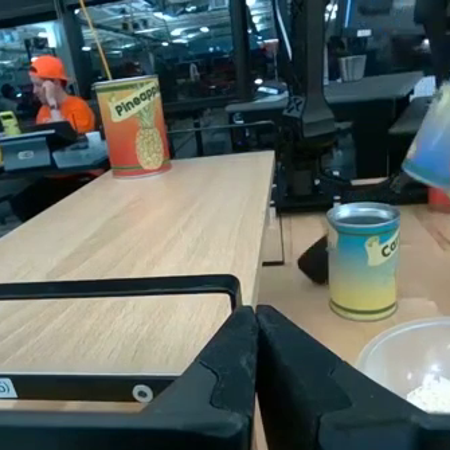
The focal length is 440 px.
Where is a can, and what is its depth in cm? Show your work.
Position in the image: (363, 239)
Edge pixels: (363, 203), (363, 320)
Span in pixels = 320 − 203 = 117 px
Actual span ≈ 11.4 cm
Distance = focal length × actual span / span in pixels = 440 × 11.4 / 117 = 42.9 cm
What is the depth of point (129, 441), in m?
0.036
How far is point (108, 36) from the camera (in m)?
3.313
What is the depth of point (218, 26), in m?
3.263
